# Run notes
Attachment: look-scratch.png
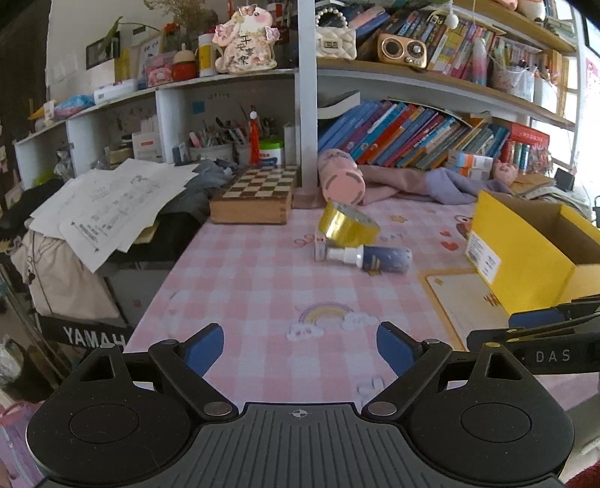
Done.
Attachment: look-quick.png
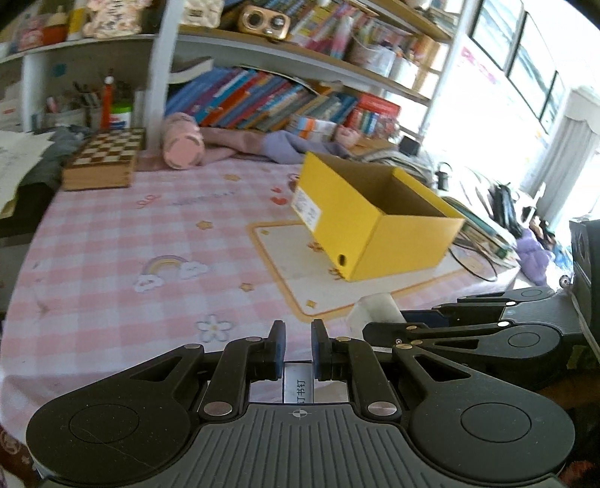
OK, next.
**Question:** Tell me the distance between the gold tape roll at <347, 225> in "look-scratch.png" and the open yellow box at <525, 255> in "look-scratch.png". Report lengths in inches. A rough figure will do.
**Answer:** About 10 inches

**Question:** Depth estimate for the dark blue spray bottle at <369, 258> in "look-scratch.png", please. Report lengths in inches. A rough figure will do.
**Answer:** About 15 inches

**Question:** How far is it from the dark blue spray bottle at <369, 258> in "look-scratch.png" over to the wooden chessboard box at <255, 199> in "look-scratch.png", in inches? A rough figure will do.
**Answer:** About 9 inches

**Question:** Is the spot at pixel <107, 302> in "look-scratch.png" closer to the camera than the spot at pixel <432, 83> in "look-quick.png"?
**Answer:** Yes

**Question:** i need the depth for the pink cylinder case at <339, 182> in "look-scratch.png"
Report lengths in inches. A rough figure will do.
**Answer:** About 21 inches

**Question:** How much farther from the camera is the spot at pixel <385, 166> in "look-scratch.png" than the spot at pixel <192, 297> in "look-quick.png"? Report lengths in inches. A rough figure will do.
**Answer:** 17 inches

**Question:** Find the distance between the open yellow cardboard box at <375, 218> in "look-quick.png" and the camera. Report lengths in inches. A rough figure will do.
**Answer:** About 14 inches

